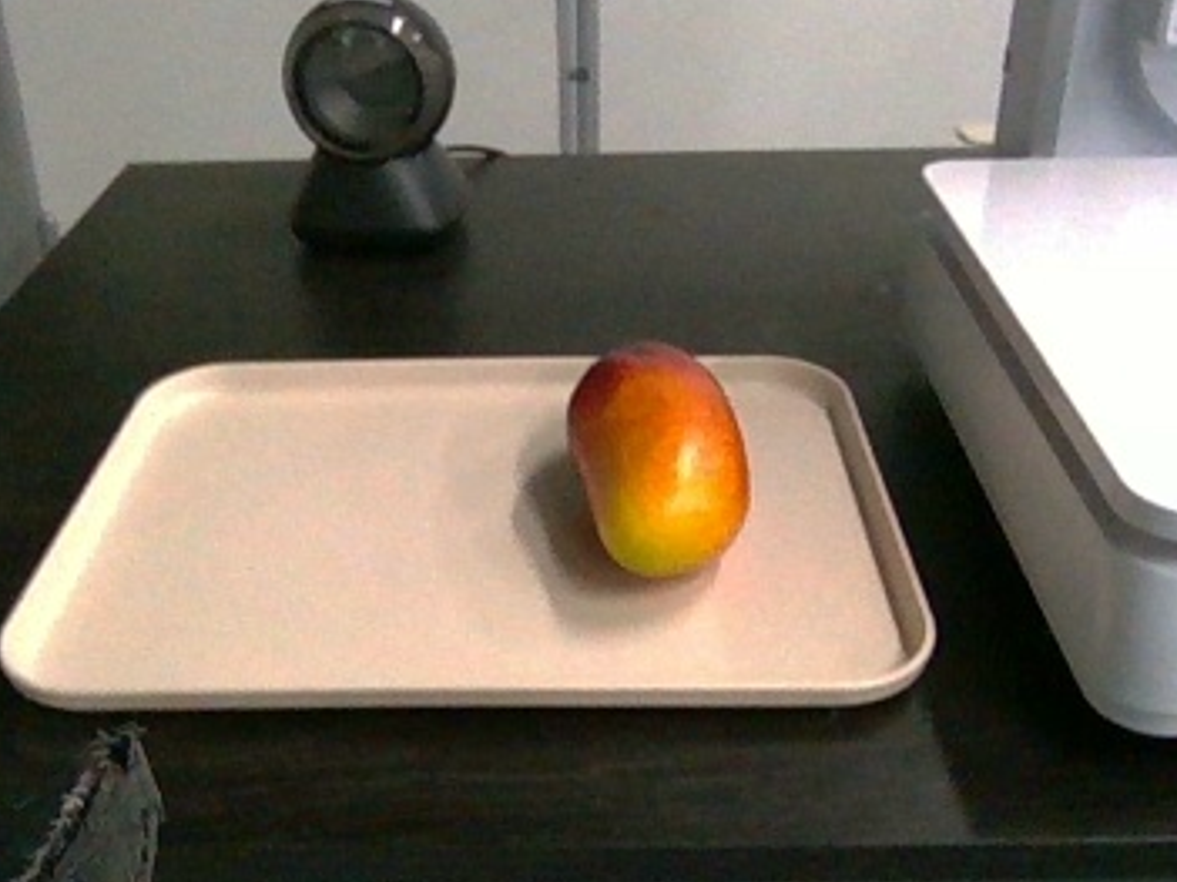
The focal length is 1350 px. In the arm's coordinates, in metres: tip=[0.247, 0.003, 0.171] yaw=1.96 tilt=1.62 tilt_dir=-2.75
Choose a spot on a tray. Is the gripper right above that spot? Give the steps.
Tray: pixel (306, 555)
Where the gripper would land: below the image
Offset right in the image ~ -0.107 m
Offset up in the image ~ 0.341 m
Image right, in the arm's axes = (cos(yaw), sin(yaw)) = (cos(1.96), sin(1.96)) = (-0.379, 0.925)
Image up, in the arm's axes = (-sin(yaw), cos(yaw)) = (-0.925, -0.379)
Move = offset right * image right + offset up * image up = -0.107 * (-0.379, 0.925) + 0.341 * (-0.925, -0.379) = (-0.275, -0.228) m
Goal = tip + move = (0.247, 0.003) + (-0.275, -0.228) = (-0.028, -0.225) m
Distance to move = sqrt((-0.275)**2 + (-0.228)**2) = 0.357 m
Lined up (within 0.02 m)? 0.357 >= 0.02, so no
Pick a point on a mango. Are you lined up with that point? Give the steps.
Mango: pixel (662, 457)
Where the gripper would land: below the image
Offset right in the image ~ 0.021 m
Offset up in the image ~ 0.322 m
Image right, in the arm's axes = (cos(yaw), sin(yaw)) = (cos(1.96), sin(1.96)) = (-0.379, 0.925)
Image up, in the arm's axes = (-sin(yaw), cos(yaw)) = (-0.925, -0.379)
Move = offset right * image right + offset up * image up = 0.021 * (-0.379, 0.925) + 0.322 * (-0.925, -0.379) = (-0.306, -0.103) m
Goal = tip + move = (0.247, 0.003) + (-0.306, -0.103) = (-0.059, -0.100) m
Distance to move = sqrt((-0.306)**2 + (-0.103)**2) = 0.323 m
Lined up (within 0.02 m)? 0.323 >= 0.02, so no
